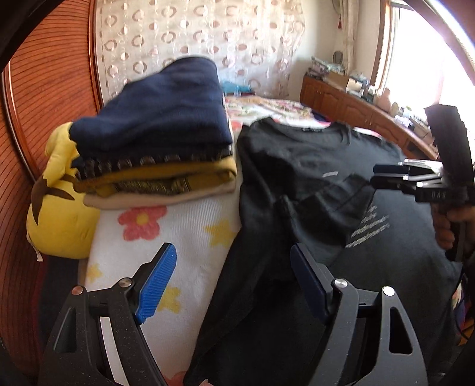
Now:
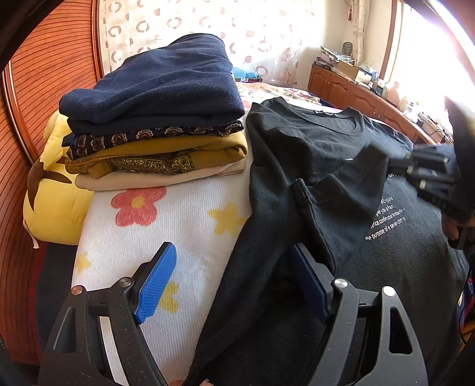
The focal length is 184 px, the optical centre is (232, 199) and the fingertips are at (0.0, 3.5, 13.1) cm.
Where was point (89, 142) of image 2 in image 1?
[96, 166]
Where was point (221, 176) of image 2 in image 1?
[215, 195]
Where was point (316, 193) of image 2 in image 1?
[299, 209]
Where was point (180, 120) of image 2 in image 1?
[178, 149]
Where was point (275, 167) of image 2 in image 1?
[262, 186]
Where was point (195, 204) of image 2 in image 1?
[192, 221]
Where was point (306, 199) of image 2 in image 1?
[289, 215]
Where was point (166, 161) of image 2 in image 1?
[166, 184]
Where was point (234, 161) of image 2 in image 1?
[226, 183]
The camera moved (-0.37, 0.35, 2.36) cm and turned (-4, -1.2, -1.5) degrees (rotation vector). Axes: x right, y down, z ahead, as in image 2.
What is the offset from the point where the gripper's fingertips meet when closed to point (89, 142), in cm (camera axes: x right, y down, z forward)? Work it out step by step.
In image 1: (96, 166)
Lens distortion: too large to triangulate
Depth by eye: about 11.7 cm
Right of the camera: about -12.4 cm
Down from the camera: about -5.0 cm
From the fingertips = (right, down, depth) - fingertips = (-12.4, -5.0, 11.7) - (0.0, 3.5, 13.1) = (-12.4, -8.5, -1.4) cm
Would closing now pinch that exact spot? no
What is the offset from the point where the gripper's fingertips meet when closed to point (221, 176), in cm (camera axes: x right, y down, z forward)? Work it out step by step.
In image 1: (215, 195)
Lens distortion: small
With the camera's turn undone = (215, 195) rotated by (4, 1.2, 1.5) degrees = (219, 182)
Disparity in y = 182 - 176 = 6 px, too small to triangulate
Depth by eye: about 16.6 cm
Right of the camera = (x - centre x) * depth / focal length = (221 - 232) * 16.6 / 184 = -1.0 cm
Down from the camera = (y - centre y) * depth / focal length = (176 - 199) * 16.6 / 184 = -2.1 cm
From the fingertips = (right, down, depth) - fingertips = (-1.0, -2.1, 16.6) - (0.0, 3.5, 13.1) = (-1.0, -5.6, 3.5) cm
Would closing now pinch that exact spot? no
